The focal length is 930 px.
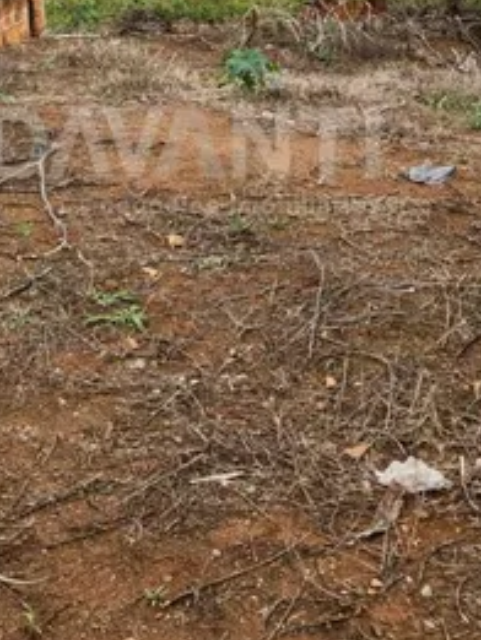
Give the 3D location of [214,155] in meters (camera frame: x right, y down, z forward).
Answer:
(-0.15, -0.95, 5.28)

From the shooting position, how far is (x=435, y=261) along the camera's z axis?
380 cm

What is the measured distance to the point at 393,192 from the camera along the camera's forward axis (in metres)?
4.63

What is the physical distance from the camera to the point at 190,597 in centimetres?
225

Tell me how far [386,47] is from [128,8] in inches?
173

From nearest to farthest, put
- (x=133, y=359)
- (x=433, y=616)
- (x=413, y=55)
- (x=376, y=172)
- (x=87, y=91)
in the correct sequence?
(x=433, y=616) < (x=133, y=359) < (x=376, y=172) < (x=87, y=91) < (x=413, y=55)

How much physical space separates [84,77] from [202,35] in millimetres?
3278

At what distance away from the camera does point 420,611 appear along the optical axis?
2.22m

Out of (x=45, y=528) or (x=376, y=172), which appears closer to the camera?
(x=45, y=528)

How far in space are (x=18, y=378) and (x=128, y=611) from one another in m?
1.04

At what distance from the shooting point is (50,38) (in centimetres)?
1029

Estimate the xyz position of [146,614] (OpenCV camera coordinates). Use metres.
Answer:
(-0.22, 0.65, 2.22)

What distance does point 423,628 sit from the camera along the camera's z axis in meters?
2.18

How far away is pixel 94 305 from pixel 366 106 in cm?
356

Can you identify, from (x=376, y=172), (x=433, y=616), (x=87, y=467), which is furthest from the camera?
(x=376, y=172)

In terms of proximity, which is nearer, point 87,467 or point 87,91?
point 87,467

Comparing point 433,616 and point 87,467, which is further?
point 87,467

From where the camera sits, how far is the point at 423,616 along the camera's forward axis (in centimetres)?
221

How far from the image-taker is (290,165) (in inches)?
200

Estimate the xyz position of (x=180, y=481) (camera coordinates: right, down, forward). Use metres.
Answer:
(-0.16, 0.42, 2.59)

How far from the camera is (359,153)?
532 cm

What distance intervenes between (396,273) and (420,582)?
1.60 metres

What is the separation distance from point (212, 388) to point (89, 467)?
50 cm
